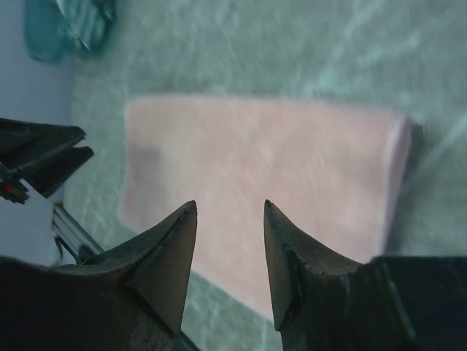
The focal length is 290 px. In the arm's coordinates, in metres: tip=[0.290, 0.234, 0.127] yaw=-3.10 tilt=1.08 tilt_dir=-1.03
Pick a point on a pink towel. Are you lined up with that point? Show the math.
Pink towel: pixel (326, 161)
Spot straight below the gripper: (319, 199)
Gap right in the picture ≈ 0.007 m
Gap up in the picture ≈ 0.029 m
Picture right, in the arm's axes = (cos(yaw), sin(yaw)) = (cos(-3.10), sin(-3.10)) = (-0.999, -0.042)
Picture up, in the arm's axes = (-sin(yaw), cos(yaw)) = (0.042, -0.999)
Move = gap right * picture right + gap up * picture up = 0.007 * (-0.999, -0.042) + 0.029 * (0.042, -0.999) = (-0.006, -0.029) m
New position = tip + move = (0.290, 0.234) + (-0.006, -0.029) = (0.284, 0.205) m
Length of the move = sqrt((-0.006)^2 + (-0.029)^2) = 0.030 m
Lined up (within 0.02 m)? 0.030 >= 0.02, so no
